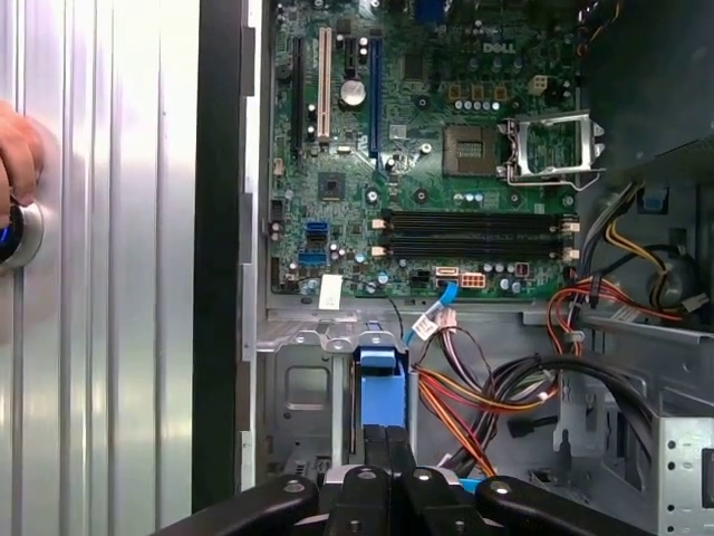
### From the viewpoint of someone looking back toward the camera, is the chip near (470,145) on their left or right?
left

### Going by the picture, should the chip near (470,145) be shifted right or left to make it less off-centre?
left

